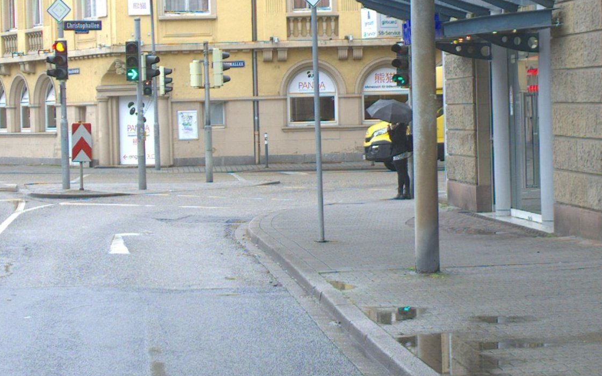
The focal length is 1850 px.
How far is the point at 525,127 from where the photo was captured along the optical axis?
25.7 m

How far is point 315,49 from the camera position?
57339mm

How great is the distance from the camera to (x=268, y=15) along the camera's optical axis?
57.2m

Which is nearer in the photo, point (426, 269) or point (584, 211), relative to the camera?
point (426, 269)

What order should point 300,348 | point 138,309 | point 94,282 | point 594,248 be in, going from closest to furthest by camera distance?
point 300,348 → point 138,309 → point 94,282 → point 594,248

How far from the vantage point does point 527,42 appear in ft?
84.3

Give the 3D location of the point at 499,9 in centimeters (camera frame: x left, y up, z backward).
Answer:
(-241, 216, -2256)

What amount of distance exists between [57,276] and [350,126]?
40.1 m

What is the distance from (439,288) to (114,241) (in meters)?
7.25

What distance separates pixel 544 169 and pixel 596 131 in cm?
644

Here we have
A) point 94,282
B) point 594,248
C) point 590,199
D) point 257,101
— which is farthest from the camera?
point 257,101

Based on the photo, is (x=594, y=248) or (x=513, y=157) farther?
(x=513, y=157)

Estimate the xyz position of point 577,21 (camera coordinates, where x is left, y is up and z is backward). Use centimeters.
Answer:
(-319, 192, -2151)

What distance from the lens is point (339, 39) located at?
57141mm

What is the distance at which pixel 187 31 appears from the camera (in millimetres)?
56978

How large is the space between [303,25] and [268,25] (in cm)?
108

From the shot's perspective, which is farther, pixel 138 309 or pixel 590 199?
pixel 590 199

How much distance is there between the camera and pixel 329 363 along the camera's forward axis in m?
12.2

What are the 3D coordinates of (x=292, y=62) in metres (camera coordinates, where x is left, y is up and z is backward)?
(0.27, 3.88, -57.33)

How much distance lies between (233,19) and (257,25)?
78cm

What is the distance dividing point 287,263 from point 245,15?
3787 centimetres

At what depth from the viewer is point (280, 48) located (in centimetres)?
5715

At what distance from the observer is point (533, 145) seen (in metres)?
25.6
